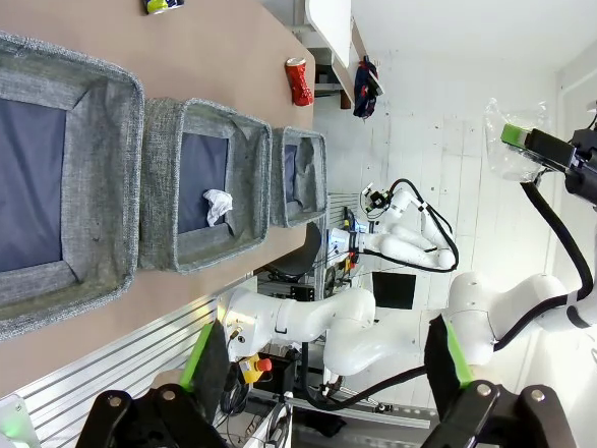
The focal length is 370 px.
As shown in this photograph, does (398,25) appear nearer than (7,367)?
No

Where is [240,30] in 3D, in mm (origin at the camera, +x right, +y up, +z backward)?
(-115, 381, -652)

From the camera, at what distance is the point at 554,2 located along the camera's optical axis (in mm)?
1673

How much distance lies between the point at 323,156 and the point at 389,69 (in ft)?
9.919

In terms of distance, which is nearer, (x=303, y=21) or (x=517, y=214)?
(x=303, y=21)

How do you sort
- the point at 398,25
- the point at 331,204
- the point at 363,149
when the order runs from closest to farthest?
the point at 331,204 → the point at 398,25 → the point at 363,149

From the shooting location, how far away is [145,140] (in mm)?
417

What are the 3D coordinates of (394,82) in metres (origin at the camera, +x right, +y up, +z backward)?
(0.978, 1.457, -3.534)

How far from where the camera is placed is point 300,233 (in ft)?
3.691

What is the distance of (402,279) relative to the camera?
116.89 inches

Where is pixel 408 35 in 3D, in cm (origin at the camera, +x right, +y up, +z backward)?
(98.5, 171.7, -294.5)

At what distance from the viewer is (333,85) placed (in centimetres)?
318.7

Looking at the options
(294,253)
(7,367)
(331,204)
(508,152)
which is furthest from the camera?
(331,204)

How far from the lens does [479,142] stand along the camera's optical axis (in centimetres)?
328.1

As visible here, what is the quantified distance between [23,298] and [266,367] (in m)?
0.881

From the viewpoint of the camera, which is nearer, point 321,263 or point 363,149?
point 321,263

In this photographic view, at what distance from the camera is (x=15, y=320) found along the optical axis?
0.741ft

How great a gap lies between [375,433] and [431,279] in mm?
1663

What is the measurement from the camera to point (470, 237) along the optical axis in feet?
11.199

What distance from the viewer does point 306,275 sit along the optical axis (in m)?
2.059

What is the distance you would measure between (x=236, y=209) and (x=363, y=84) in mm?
2313

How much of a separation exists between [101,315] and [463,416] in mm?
441

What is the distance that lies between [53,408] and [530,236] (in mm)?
3851
